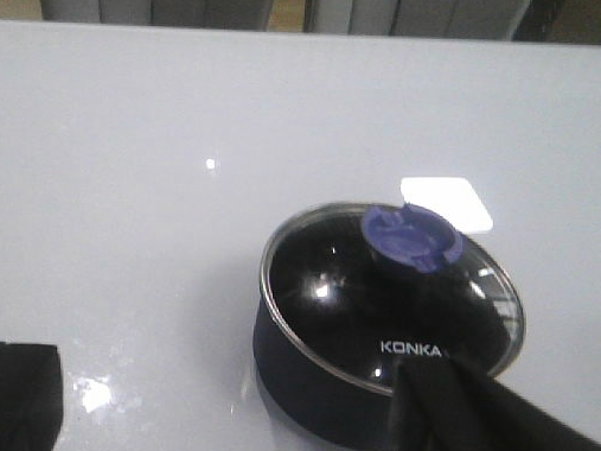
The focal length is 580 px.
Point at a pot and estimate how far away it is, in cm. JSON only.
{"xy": [371, 287], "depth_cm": 36.6}
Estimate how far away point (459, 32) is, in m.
1.30
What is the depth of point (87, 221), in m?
0.53
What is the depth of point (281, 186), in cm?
59.2
